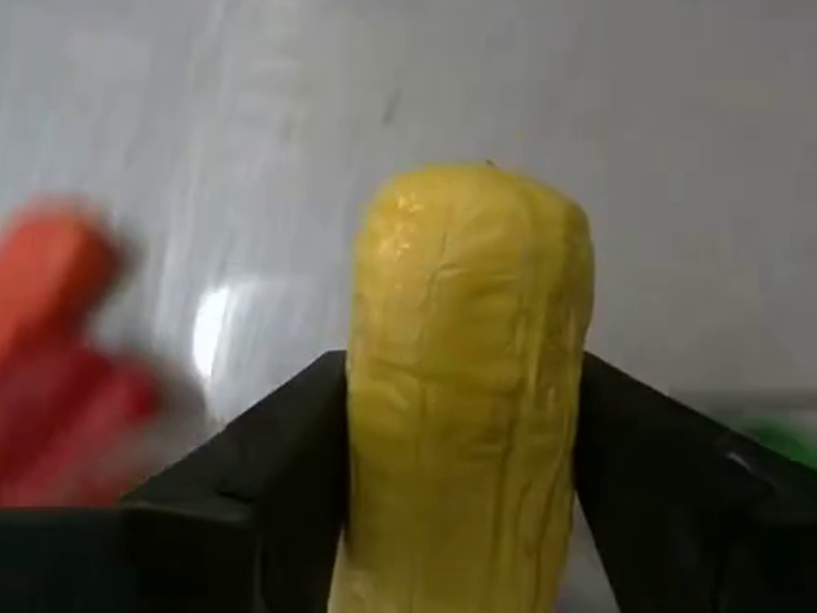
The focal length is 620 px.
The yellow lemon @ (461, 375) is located 1.2 inches from the end effector's fingertips.
